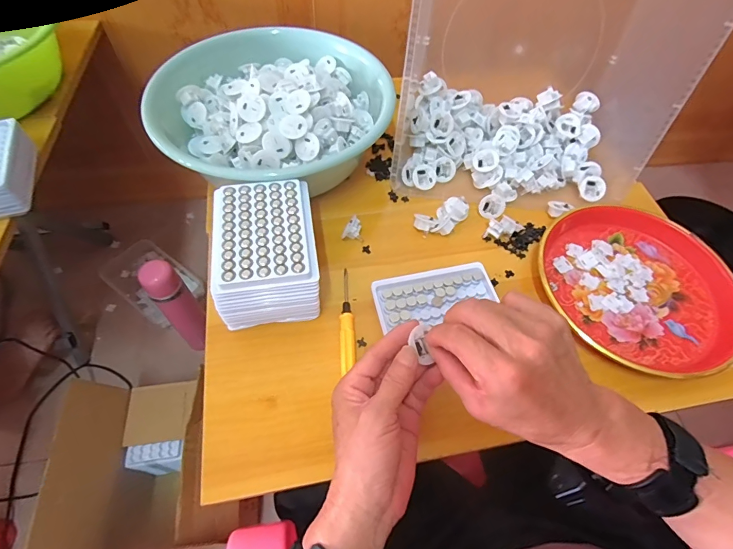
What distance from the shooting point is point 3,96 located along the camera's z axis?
20.79 inches

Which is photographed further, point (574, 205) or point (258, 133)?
point (574, 205)

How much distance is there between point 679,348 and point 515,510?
0.246 meters

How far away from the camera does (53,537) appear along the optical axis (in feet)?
1.750

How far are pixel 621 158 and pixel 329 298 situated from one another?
0.434 metres

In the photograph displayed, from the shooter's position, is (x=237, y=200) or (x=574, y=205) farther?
(x=574, y=205)

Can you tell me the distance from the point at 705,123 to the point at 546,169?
3.744 feet

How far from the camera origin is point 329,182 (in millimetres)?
524

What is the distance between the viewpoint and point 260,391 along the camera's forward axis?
0.387 m

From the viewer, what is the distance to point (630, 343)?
1.399ft

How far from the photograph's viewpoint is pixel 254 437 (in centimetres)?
36.3

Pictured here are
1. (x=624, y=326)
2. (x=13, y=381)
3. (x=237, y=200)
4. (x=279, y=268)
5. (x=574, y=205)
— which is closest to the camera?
(x=279, y=268)

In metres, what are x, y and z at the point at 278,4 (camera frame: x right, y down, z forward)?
(-0.157, -0.483, 0.709)

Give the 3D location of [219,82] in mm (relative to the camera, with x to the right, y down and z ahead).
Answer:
(-195, -255, 525)

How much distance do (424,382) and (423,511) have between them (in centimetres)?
15.4

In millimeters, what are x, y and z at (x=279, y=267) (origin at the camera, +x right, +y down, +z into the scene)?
(-79, -6, 361)

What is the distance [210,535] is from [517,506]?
42.9cm

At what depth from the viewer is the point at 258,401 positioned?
1.250 feet

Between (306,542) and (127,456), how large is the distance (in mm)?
525

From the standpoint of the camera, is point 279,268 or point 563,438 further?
point 279,268

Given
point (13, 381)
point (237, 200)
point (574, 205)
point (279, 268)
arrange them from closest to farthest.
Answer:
point (279, 268)
point (237, 200)
point (574, 205)
point (13, 381)

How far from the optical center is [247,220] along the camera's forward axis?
38.6 centimetres

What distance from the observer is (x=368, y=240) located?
19.25 inches
